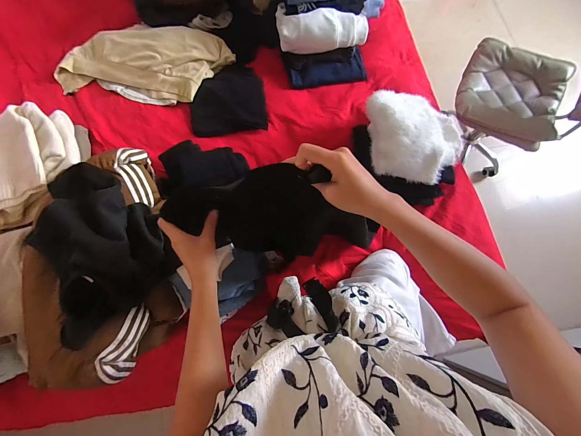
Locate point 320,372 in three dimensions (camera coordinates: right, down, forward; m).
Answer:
(0.025, 0.130, 0.223)

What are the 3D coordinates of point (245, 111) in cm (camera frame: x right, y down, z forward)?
(-15.3, -35.8, 89.4)

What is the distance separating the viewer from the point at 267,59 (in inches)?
38.37

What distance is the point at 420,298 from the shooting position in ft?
2.589

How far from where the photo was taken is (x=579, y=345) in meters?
1.353

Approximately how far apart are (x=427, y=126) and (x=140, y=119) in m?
0.911

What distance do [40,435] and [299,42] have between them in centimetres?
196.8

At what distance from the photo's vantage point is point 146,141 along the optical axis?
34.51 inches

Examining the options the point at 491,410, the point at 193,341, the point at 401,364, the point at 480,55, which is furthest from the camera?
the point at 480,55

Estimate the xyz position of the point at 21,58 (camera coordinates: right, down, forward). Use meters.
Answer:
(-0.945, -0.560, 0.934)

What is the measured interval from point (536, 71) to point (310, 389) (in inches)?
61.79

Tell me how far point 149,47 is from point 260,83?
1.313ft

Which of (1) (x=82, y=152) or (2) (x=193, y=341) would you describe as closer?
(2) (x=193, y=341)

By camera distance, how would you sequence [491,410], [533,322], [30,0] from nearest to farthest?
[491,410]
[533,322]
[30,0]

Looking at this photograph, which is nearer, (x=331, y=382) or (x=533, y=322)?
(x=331, y=382)

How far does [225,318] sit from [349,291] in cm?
41.2

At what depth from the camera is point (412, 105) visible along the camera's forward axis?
0.832 metres

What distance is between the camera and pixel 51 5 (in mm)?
976

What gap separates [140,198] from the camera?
2.061 feet

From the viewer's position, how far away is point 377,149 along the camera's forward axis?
0.801m

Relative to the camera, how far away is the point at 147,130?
88.2 cm

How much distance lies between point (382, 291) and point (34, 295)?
2.305 feet

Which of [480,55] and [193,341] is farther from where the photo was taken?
[480,55]
